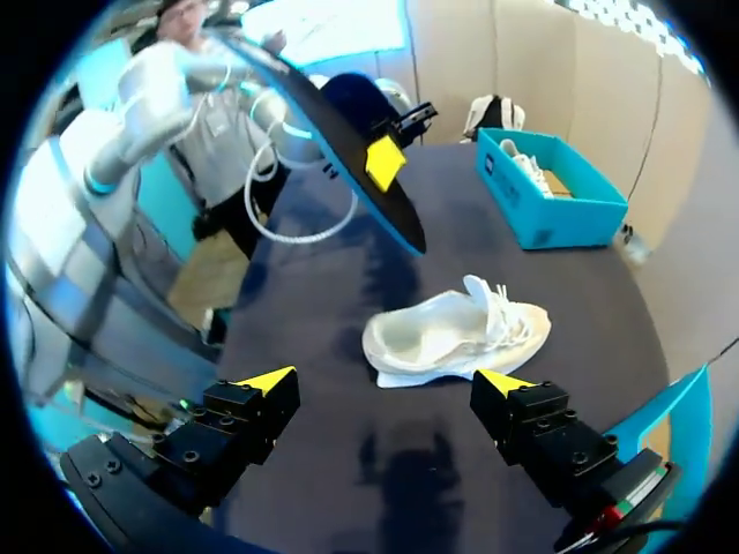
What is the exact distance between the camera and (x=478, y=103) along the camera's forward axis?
135.1cm

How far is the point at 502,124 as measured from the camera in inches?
49.78

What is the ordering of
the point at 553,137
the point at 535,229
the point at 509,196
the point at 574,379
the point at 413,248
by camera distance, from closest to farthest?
the point at 413,248
the point at 574,379
the point at 535,229
the point at 509,196
the point at 553,137

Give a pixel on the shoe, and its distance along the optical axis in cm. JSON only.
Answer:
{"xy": [456, 332], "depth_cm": 34.2}

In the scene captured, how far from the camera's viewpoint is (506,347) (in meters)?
0.293

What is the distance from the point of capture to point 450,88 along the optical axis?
4.509 feet

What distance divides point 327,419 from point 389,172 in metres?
0.340

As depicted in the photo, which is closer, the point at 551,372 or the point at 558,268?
the point at 551,372

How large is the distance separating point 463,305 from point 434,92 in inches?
74.44

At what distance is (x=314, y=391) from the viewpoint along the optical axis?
0.350 m

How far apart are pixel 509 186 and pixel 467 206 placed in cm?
12.6

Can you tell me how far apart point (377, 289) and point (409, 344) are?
15.2 centimetres

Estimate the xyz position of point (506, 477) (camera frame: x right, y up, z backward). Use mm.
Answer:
(173, -278, -234)

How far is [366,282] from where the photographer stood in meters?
0.465

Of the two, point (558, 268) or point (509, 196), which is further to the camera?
point (509, 196)

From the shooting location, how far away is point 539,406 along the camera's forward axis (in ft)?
0.201

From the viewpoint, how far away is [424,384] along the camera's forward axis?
1.117 ft

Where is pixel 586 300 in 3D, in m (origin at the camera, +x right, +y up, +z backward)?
(0.409, -0.034, -0.372)

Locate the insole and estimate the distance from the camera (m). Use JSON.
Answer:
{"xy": [348, 156], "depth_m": 0.129}
